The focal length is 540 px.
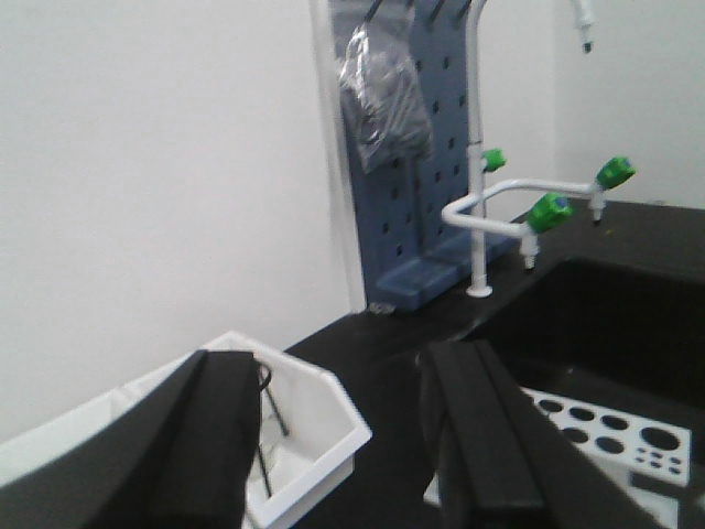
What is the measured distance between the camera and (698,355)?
90.6 centimetres

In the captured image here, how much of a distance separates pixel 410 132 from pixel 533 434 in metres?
0.825

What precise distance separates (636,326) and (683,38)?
0.651m

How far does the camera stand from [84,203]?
0.623 m

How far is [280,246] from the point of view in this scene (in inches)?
33.33

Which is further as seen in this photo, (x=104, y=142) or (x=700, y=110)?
(x=700, y=110)

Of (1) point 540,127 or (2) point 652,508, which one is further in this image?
(1) point 540,127

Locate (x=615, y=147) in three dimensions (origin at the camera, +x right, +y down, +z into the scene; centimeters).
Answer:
(67.7, -23.8, 134.7)

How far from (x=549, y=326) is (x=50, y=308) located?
0.880 m

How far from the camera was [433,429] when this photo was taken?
0.107 meters

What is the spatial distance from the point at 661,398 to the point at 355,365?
54.0cm

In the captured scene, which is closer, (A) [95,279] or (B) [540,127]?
(A) [95,279]

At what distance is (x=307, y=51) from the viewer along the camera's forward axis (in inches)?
32.73

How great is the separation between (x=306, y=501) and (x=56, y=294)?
35.6 cm

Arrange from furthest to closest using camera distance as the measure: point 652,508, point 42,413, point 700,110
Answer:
point 700,110 → point 42,413 → point 652,508

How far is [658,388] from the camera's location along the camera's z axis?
3.128ft

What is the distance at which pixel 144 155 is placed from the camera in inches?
26.24

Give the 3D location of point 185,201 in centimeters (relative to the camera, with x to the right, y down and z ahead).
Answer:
(-20.4, -5.6, 71.6)

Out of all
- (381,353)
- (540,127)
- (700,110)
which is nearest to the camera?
(381,353)

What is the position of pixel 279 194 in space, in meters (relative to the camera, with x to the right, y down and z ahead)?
(-0.094, -0.075, 0.830)

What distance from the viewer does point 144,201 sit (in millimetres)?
675

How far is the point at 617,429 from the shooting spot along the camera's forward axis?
50.5cm

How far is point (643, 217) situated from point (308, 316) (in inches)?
33.81
